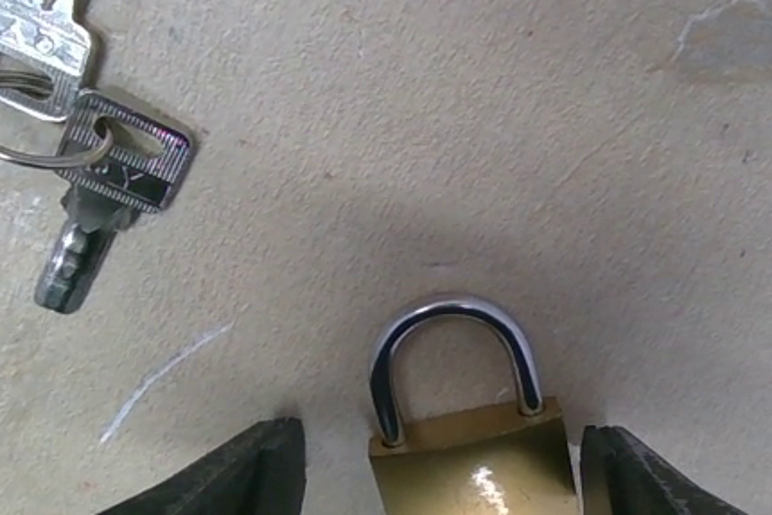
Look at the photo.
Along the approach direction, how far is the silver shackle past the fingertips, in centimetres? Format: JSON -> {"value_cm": 1.4}
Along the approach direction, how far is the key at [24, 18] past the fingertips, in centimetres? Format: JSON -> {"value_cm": 2.9}
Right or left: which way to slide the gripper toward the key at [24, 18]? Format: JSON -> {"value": "left"}
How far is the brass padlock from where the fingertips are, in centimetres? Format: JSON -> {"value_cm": 0.9}
